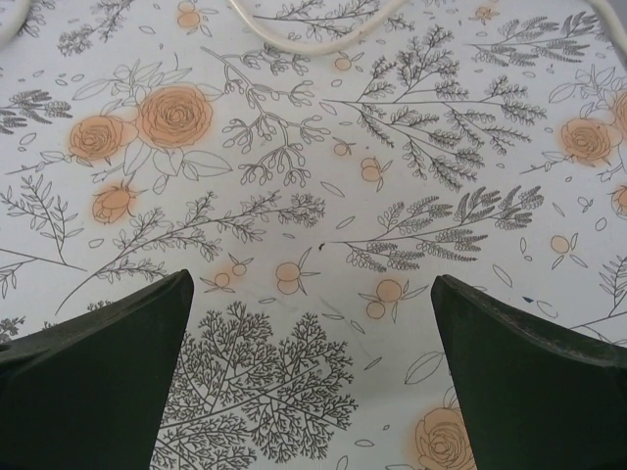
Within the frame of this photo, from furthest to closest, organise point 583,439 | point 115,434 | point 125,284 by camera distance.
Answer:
1. point 125,284
2. point 115,434
3. point 583,439

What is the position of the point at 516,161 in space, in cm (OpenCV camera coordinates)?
(10.7, -3.9, 20.4)

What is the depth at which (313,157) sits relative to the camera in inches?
7.87

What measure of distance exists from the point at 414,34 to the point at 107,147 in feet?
0.60

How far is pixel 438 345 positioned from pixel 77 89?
0.746 ft

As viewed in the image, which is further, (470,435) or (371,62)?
(371,62)

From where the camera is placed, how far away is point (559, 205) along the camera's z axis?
0.20 m

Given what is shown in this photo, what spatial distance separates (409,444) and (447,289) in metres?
0.07

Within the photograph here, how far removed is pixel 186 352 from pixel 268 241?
0.06m

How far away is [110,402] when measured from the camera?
92 mm

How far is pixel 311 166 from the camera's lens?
0.20m

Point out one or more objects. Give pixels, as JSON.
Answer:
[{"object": "white cable", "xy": [306, 47]}]

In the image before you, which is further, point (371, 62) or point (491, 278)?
point (371, 62)

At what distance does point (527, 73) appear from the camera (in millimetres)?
222

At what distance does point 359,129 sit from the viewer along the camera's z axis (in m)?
0.21

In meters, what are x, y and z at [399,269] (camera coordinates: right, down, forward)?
(0.040, 0.017, 0.184)

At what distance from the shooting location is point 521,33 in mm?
231

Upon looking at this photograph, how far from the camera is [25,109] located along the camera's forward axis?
20.2 cm
